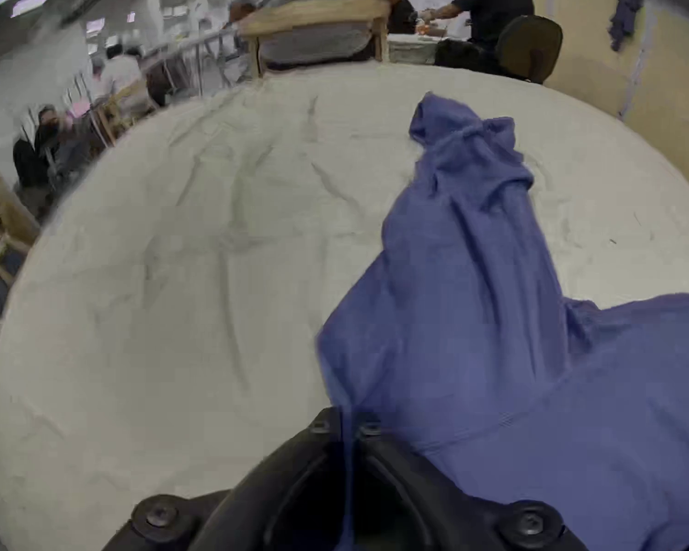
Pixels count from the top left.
Along the camera's viewing axis, the surface at (x=409, y=500) is 50 millimeters out.
The range from the camera to the surface at (x=393, y=97) is 340 millimeters.
Looking through the camera, the surface at (x=228, y=139) is about 296 millimeters away.
The surface at (x=266, y=348) appears at a camera distance of 130 millimeters.
